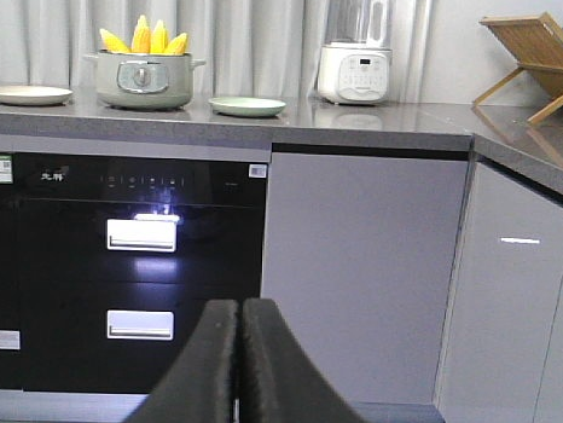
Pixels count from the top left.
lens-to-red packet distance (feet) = no red packet visible
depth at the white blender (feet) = 5.9
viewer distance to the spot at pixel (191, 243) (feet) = 4.7
